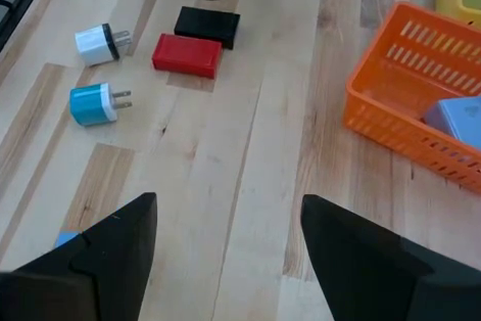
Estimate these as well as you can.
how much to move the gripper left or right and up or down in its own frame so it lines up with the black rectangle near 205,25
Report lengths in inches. It's 0.1 inches to the left and 2.3 inches up in the gripper's frame.
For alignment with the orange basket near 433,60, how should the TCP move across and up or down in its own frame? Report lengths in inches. The in-plane displacement from the gripper axis to the orange basket near 433,60 amounts to 8.0 inches to the right and 1.1 inches up.
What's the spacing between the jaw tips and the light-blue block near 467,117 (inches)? I'd put it at 10.2 inches.
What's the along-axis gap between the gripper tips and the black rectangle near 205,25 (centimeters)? About 26.3 centimeters, forward only.
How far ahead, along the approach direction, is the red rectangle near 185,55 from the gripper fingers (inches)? Something like 9.2 inches.
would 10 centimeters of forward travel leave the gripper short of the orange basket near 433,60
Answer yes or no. yes
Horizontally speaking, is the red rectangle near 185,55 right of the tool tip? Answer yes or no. no
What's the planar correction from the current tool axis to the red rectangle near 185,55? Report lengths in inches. To center the red rectangle near 185,55 on the tool axis, the gripper moves 0.9 inches to the left and 1.2 inches up.
